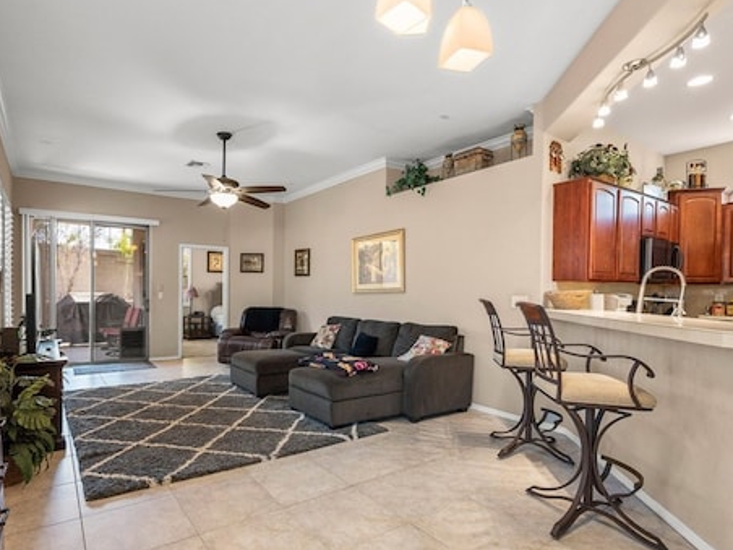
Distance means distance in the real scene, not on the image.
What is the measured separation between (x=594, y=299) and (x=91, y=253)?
6.78 meters

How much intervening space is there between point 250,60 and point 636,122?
386 centimetres

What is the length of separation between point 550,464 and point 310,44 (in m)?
3.48

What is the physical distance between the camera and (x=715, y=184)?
5665 mm

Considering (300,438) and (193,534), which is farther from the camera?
(300,438)

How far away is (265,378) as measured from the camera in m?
4.58

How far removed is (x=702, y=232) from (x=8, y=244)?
7.98 m

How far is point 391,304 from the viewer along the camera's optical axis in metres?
5.68

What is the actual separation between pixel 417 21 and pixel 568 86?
2.31 m

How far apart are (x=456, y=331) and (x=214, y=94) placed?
3361mm

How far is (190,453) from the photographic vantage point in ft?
9.53

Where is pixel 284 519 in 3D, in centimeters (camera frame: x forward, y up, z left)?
(217, -133, 45)

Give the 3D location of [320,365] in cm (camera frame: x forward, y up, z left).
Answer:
(413, -91, 48)

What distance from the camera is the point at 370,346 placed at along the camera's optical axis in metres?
5.15

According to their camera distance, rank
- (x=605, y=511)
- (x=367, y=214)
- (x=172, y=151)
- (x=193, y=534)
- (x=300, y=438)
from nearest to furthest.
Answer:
1. (x=193, y=534)
2. (x=605, y=511)
3. (x=300, y=438)
4. (x=172, y=151)
5. (x=367, y=214)

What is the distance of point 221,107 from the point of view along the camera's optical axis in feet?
13.1

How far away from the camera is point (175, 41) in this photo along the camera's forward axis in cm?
291

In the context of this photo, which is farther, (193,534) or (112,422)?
(112,422)

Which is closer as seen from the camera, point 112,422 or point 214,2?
point 214,2

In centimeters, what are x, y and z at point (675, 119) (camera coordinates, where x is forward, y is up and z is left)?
(473, 150, -296)

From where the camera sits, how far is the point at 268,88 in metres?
3.68

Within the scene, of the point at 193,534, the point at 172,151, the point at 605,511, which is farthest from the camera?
the point at 172,151

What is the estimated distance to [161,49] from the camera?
300 centimetres
